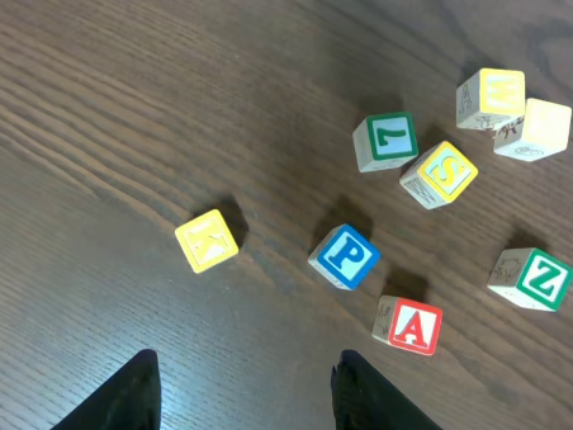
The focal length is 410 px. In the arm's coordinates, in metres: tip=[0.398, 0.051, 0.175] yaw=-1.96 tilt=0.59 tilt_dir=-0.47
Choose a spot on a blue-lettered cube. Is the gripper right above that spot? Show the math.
Blue-lettered cube: pixel (346, 255)
Spot straight below the gripper: (227, 314)
Offset right in the picture: about 0.072 m
Offset up in the picture: about 0.037 m
Picture right, in the arm's axes = (cos(yaw), sin(yaw)) = (cos(-1.96), sin(-1.96)) = (-0.379, -0.925)
Picture up, in the arm's axes = (-sin(yaw), cos(yaw)) = (0.925, -0.379)
Move = offset right * picture right + offset up * picture up = 0.072 * (-0.379, -0.925) + 0.037 * (0.925, -0.379) = (0.007, -0.081) m
New position = tip + move = (0.398, 0.051) + (0.007, -0.081) = (0.405, -0.030) m
Distance to move = sqrt(0.007^2 + (-0.081)^2) = 0.081 m
Lined up (within 0.02 m)? 0.081 >= 0.02, so no
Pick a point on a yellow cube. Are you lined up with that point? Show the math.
Yellow cube: pixel (208, 245)
Spot straight below the gripper: (227, 314)
Offset right in the picture: about -0.012 m
Offset up in the picture: about 0.043 m
Picture right, in the arm's axes = (cos(yaw), sin(yaw)) = (cos(-1.96), sin(-1.96)) = (-0.379, -0.925)
Picture up, in the arm's axes = (-sin(yaw), cos(yaw)) = (0.925, -0.379)
Move = offset right * picture right + offset up * picture up = -0.012 * (-0.379, -0.925) + 0.043 * (0.925, -0.379) = (0.044, -0.005) m
New position = tip + move = (0.398, 0.051) + (0.044, -0.005) = (0.442, 0.046) m
Distance to move = sqrt(0.044^2 + (-0.005)^2) = 0.044 m
Lined up (within 0.02 m)? 0.044 >= 0.02, so no
